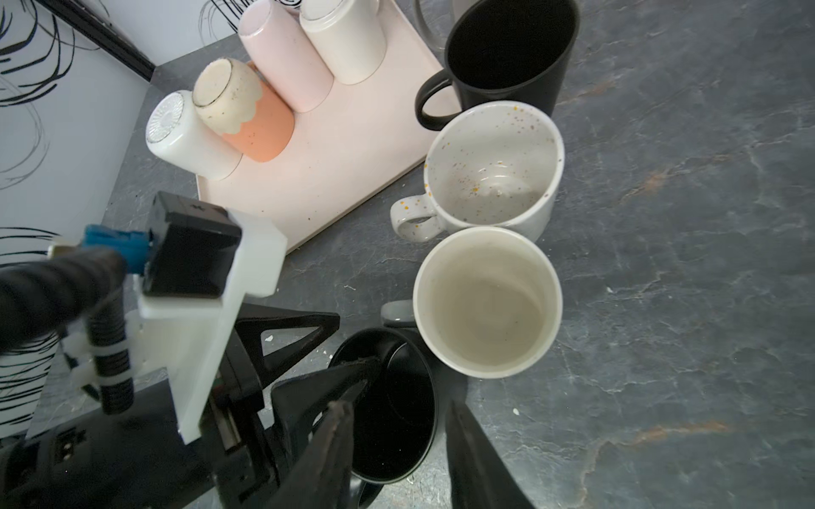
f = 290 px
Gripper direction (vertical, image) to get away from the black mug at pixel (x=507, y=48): down.
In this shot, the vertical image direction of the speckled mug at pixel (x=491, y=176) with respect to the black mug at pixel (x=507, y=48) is down.
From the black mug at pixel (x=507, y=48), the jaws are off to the left as seen in the photo.
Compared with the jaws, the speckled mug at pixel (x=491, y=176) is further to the right in the image.
